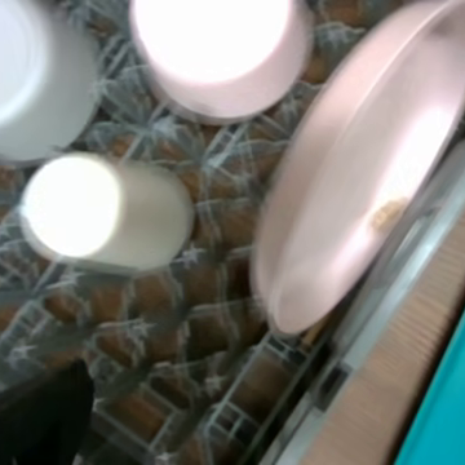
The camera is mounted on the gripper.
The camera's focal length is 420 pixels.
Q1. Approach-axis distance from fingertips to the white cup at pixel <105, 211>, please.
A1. 5.2 inches

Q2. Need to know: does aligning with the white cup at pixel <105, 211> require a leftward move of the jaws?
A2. Yes

